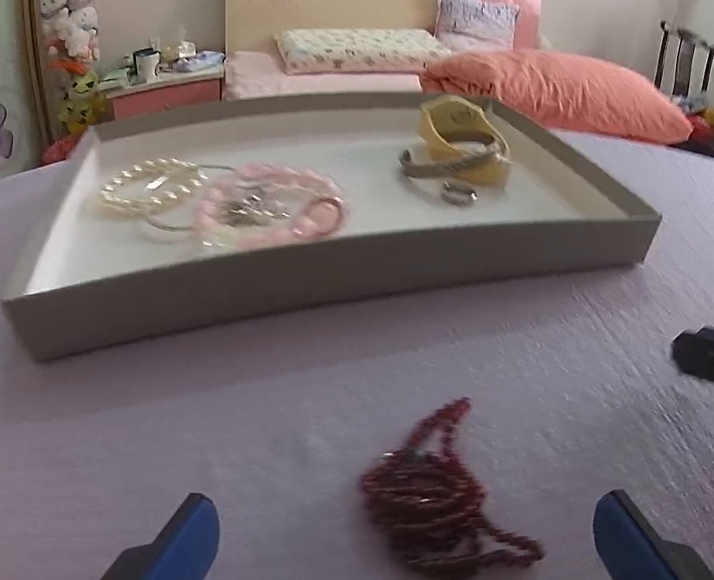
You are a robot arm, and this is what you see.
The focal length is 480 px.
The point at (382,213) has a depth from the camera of 268 mm.
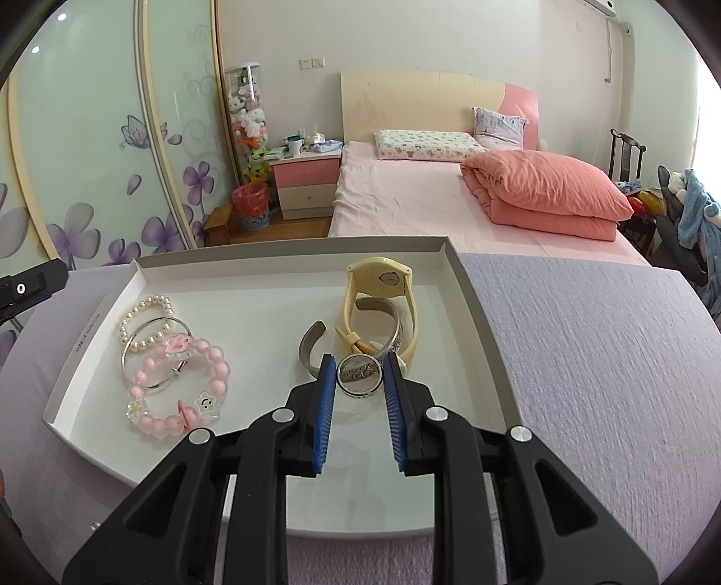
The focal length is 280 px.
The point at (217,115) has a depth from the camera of 1501 mm.
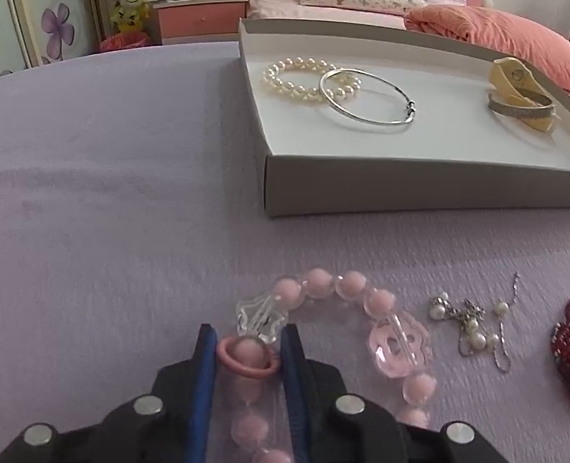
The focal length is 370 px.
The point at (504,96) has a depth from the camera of 280 mm.
